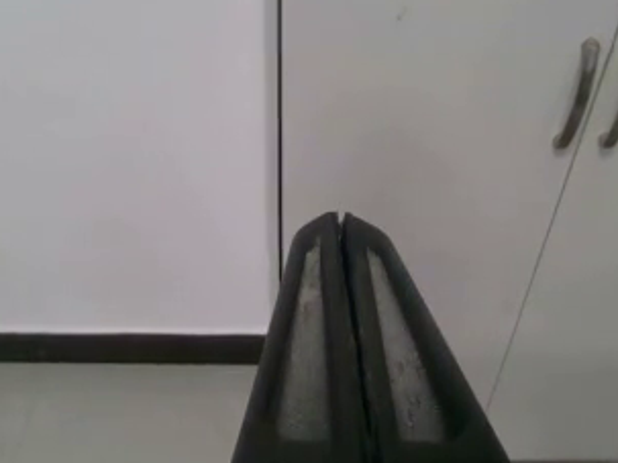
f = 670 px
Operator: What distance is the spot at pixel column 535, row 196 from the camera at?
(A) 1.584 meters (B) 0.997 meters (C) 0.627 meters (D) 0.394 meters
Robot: C
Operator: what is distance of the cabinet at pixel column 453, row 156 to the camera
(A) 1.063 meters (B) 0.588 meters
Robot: B
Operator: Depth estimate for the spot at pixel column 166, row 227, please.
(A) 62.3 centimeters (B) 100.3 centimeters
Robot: B
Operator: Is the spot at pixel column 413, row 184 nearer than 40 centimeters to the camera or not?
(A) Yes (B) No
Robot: B
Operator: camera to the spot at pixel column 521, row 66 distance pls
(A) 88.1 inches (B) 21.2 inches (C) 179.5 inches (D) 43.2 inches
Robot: B
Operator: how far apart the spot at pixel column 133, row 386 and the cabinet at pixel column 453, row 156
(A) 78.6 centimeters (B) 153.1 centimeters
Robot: A
